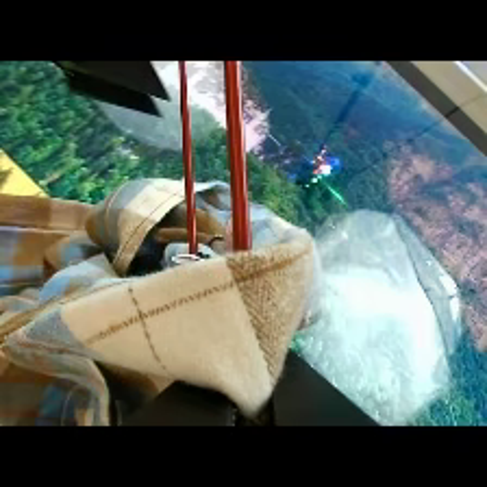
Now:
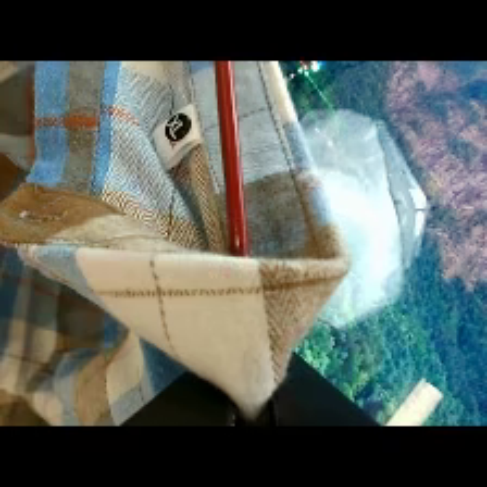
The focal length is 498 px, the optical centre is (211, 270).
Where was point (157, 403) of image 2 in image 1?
on the gripper
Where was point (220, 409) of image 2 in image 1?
on the gripper
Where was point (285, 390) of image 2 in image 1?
on the gripper
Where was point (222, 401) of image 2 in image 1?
on the gripper
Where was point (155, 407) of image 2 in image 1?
on the gripper
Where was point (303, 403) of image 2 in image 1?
on the gripper
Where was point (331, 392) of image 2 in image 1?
on the gripper
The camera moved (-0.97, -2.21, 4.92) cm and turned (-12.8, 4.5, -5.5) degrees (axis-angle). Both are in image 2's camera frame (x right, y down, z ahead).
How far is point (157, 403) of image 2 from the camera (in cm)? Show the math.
Same point in image 1: it moves with the camera, so can't triangulate
Depth ~ 11.3 cm
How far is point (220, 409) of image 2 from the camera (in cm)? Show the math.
Same point in image 1: it moves with the camera, so can't triangulate
Depth ~ 11.7 cm
